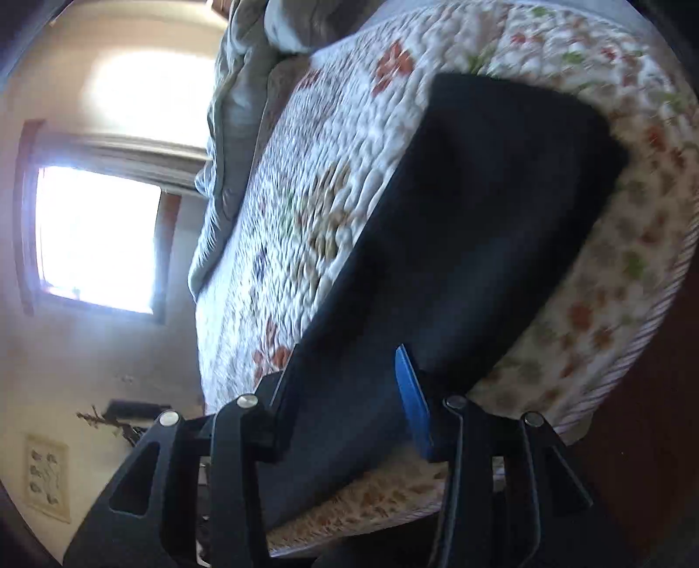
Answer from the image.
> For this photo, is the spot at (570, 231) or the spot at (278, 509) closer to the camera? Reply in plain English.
Out of the spot at (570, 231) and the spot at (278, 509), closest to the camera is the spot at (570, 231).
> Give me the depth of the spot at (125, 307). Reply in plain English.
From the viewpoint of this photo, the spot at (125, 307) is 190.2 centimetres away.
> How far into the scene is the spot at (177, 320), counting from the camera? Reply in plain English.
Relative to the camera, the spot at (177, 320) sits at a depth of 225.2 centimetres.
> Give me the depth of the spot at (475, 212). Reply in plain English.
Relative to the camera, the spot at (475, 212) sits at a depth of 10.9 centimetres.
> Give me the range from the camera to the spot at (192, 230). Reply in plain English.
From where the picture was taken, the spot at (192, 230) is about 193.5 centimetres away.
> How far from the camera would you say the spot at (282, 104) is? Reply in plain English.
The distance between the camera and the spot at (282, 104) comes out to 53.9 centimetres.
